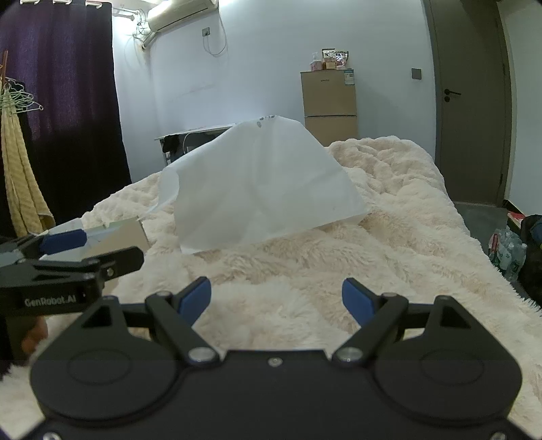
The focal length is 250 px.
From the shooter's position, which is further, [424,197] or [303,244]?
[424,197]

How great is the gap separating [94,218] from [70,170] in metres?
1.447

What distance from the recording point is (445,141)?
5.990 feet

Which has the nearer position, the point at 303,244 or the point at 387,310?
the point at 387,310

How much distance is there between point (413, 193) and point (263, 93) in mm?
2088

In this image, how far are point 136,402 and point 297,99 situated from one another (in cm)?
249.0

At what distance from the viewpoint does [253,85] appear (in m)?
2.260

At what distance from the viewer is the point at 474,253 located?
328 mm

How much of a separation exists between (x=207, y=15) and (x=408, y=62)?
2197 mm

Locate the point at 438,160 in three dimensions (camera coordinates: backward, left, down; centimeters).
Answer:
(-192.6, -148.8, -61.6)

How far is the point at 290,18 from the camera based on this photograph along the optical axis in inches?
71.61

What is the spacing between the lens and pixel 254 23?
194.5cm

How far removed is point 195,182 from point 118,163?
262.9cm

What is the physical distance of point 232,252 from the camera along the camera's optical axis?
25.2 cm

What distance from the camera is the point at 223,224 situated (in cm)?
27.9

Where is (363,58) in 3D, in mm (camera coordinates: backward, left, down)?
(-1798, -774, -1511)

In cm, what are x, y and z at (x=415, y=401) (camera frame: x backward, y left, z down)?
(-4.0, -3.0, 3.9)

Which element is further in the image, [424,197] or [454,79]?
[454,79]

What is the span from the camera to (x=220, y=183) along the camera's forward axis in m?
0.267

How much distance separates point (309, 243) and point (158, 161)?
10.485 feet

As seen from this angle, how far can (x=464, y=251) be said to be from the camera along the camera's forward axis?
1.030 feet

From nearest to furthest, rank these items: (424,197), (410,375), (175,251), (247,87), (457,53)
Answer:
1. (410,375)
2. (175,251)
3. (424,197)
4. (457,53)
5. (247,87)

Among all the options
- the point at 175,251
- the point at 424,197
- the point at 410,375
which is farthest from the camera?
the point at 424,197
